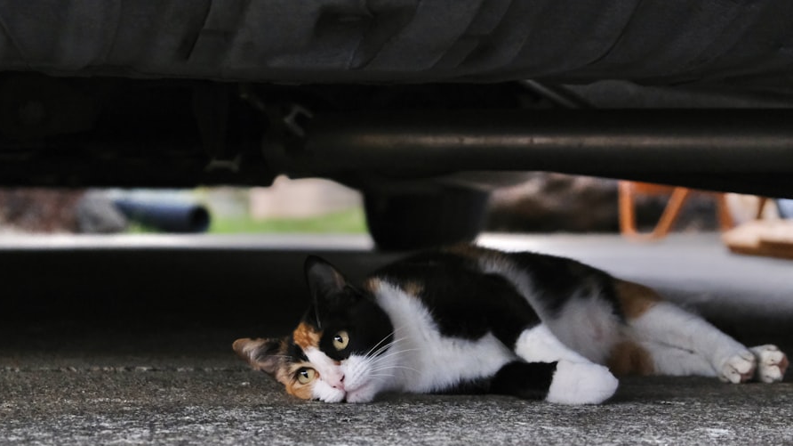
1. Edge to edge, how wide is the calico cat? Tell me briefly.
My estimate is 0.4ft.
